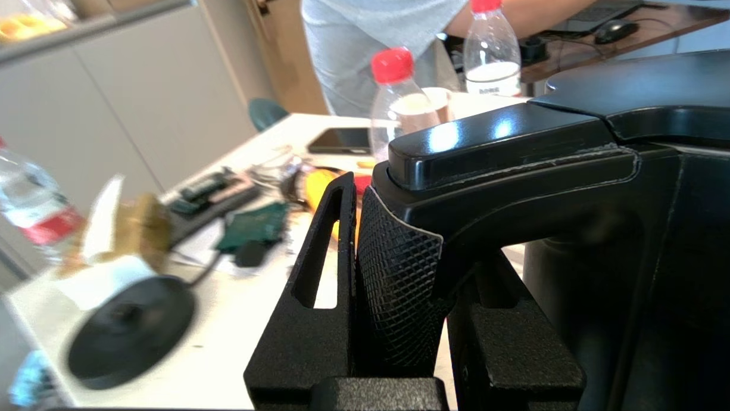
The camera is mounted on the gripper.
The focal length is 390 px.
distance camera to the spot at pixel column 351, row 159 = 0.652 m.
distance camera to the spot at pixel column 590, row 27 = 1.033 m.
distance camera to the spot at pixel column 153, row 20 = 1.679 m.
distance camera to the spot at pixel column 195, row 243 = 0.516 m.
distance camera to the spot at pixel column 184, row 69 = 1.818 m.
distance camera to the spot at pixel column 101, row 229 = 0.437 m.
